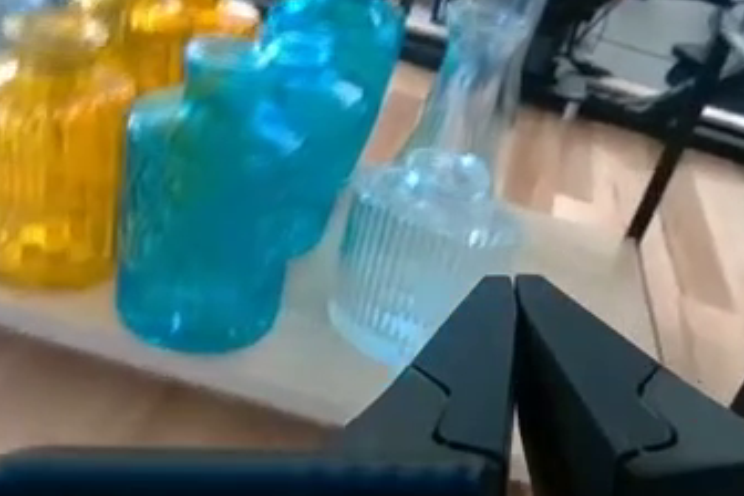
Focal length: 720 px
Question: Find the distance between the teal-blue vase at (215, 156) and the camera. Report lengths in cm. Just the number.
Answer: 23.5

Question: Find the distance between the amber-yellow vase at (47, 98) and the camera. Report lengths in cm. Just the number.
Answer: 24.8

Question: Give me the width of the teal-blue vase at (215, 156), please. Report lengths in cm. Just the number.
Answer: 5.6

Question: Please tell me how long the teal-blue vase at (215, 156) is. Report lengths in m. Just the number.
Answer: 0.114

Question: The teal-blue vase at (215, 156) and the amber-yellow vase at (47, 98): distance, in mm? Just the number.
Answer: 68

